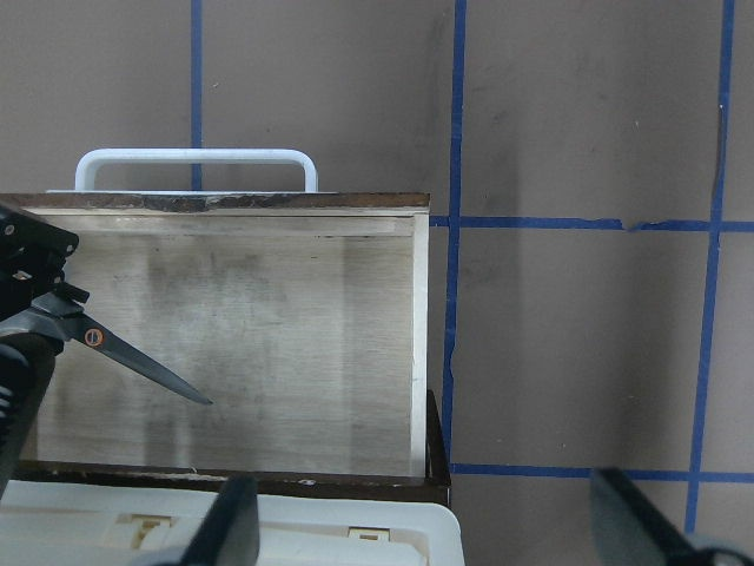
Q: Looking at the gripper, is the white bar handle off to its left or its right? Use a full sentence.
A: The white bar handle is positioned to the gripper's left.
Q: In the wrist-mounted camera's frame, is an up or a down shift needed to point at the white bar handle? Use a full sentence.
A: For pointing at the white bar handle, the required shift in the wrist image is up.
